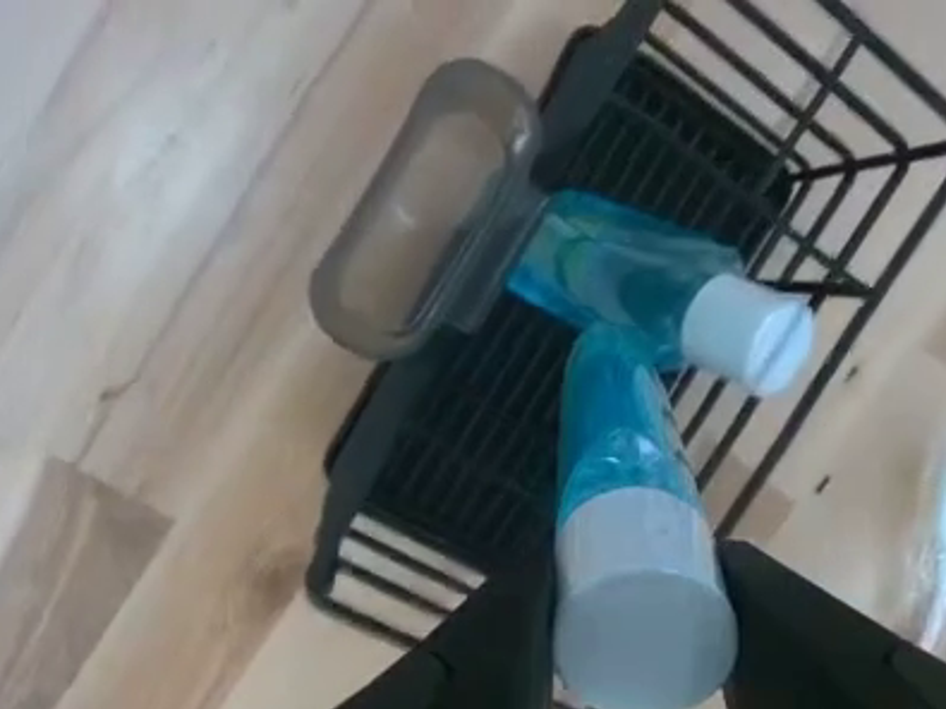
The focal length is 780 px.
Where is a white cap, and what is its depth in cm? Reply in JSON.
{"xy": [746, 331], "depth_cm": 16.6}
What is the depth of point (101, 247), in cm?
21.9
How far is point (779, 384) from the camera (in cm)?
17.2
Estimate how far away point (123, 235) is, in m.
0.219
